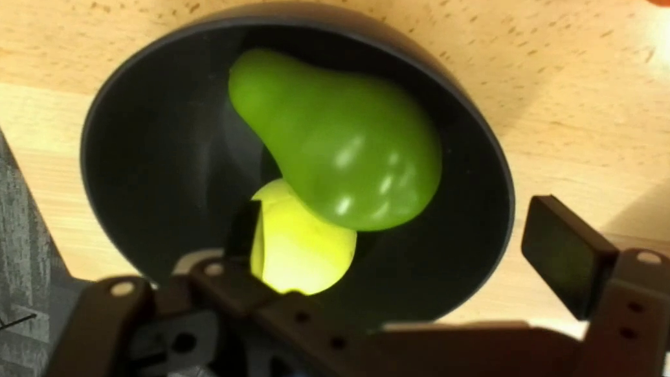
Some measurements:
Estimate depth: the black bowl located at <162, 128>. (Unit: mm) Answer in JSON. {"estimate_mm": 214}
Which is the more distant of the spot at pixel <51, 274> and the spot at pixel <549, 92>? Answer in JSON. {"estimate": "spot at pixel <51, 274>"}
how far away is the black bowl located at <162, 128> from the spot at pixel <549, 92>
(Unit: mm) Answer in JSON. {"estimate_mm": 170}
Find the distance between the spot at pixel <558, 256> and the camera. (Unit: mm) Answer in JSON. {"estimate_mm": 144}
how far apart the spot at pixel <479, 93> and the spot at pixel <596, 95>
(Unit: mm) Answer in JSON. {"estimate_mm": 48}
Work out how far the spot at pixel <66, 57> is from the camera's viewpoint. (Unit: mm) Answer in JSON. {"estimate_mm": 223}
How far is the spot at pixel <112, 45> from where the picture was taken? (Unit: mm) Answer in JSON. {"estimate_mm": 216}
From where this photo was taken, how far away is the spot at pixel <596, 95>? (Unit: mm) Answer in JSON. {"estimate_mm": 201}
